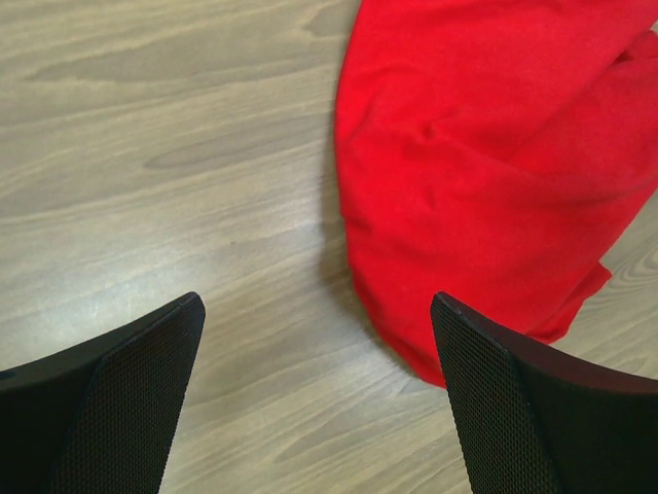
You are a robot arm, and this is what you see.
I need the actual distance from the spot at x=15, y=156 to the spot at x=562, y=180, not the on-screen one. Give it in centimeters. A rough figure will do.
39 centimeters

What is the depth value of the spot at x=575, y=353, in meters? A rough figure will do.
0.34 meters

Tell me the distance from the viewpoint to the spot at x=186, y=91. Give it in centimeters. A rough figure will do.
28 centimeters

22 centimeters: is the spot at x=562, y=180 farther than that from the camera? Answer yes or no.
yes

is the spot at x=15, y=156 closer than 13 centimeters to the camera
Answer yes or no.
no

